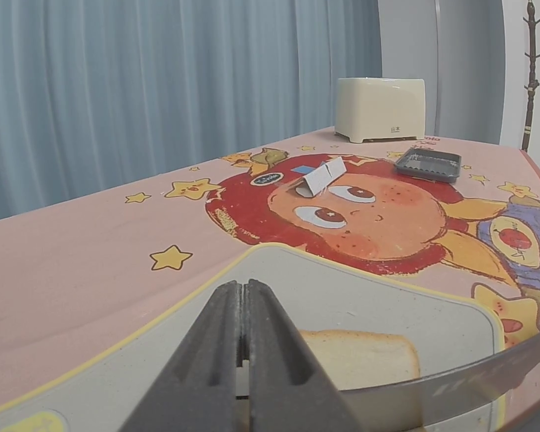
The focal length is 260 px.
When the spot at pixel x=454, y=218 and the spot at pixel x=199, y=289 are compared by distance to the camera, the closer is the spot at pixel x=199, y=289.
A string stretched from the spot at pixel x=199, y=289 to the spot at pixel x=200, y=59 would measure 1017 mm.
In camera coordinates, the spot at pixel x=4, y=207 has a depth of 523 mm.
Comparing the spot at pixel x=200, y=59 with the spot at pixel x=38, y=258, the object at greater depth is the spot at pixel x=200, y=59.
